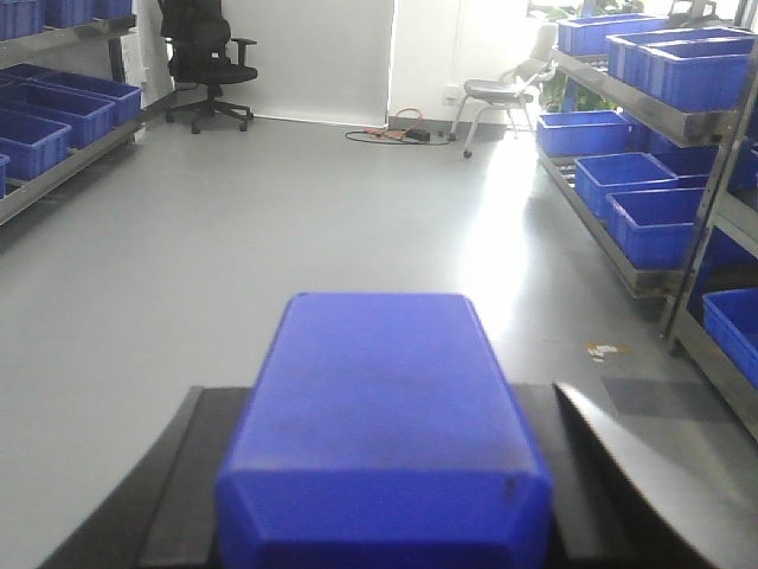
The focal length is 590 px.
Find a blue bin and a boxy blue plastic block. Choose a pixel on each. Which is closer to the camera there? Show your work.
Blue bin: at (633, 171), depth ≈ 254.3 cm
Boxy blue plastic block: at (383, 451), depth ≈ 7.4 cm
Comparison: 7.4 < 254.3
Closer to the camera: boxy blue plastic block
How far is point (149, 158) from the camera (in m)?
3.449
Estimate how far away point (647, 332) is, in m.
2.093
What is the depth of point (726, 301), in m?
1.633
